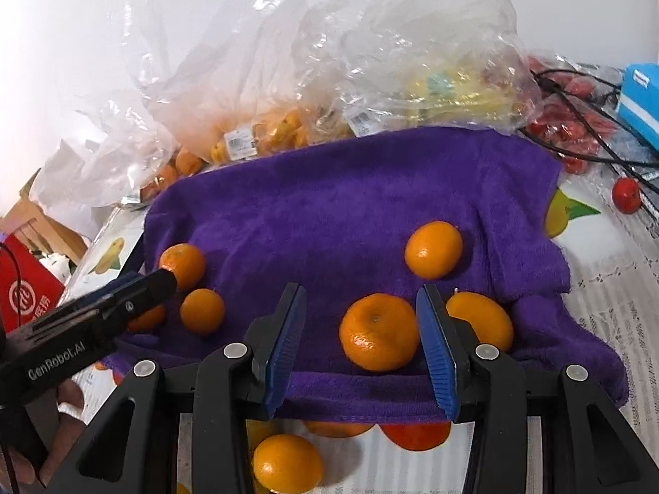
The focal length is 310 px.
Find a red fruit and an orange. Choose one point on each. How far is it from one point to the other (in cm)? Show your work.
Red fruit: at (626, 198), depth ~ 16.8 cm
Orange: at (435, 246), depth ~ 17.1 cm
Gap in the image plane ~ 15.6 cm
Depth gap = 17.1 - 16.8 = 0.3 cm
Straight-line distance = sqrt(gap in the image plane**2 + depth gap**2) = sqrt(15.6**2 + 0.3**2) = 15.6 cm
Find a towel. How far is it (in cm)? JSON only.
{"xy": [325, 218], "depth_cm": 25.2}
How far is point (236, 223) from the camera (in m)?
0.281
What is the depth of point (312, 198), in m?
0.275
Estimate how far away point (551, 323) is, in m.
0.112
